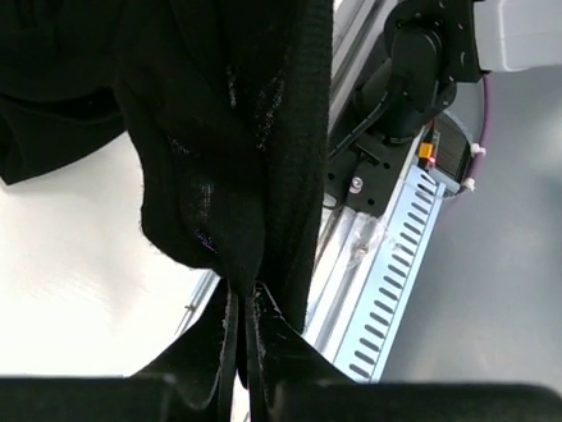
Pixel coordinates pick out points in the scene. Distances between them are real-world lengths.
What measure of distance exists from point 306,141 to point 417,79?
0.871 ft

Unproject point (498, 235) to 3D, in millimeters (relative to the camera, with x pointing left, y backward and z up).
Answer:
(-199, -467, -23)

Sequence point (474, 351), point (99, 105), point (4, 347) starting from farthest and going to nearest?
point (474, 351) → point (99, 105) → point (4, 347)

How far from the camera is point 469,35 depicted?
325 mm

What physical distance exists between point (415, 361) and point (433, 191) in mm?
149

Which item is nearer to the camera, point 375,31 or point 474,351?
point 474,351

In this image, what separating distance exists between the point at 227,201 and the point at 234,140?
0.019 m

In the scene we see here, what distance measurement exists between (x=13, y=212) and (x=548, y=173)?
19.29 inches

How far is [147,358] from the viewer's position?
32.0cm

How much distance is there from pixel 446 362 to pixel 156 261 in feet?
0.802

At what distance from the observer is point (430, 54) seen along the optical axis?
1.116 ft

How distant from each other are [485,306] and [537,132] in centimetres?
21.0

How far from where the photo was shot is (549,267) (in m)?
0.476

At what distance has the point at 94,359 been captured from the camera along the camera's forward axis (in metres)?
0.308

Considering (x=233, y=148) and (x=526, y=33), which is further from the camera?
(x=526, y=33)

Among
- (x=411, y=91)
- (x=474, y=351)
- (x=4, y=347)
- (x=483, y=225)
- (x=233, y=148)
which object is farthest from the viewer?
(x=483, y=225)

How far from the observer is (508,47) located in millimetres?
319

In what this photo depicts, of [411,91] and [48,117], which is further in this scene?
[411,91]

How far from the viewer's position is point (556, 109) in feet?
1.823

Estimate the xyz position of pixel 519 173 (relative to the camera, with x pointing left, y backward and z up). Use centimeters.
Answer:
(-23.3, -50.3, 3.7)

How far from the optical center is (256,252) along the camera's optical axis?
129 millimetres

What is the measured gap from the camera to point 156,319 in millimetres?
330

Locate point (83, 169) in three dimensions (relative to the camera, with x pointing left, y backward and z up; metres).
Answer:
(0.140, -0.346, 0.029)
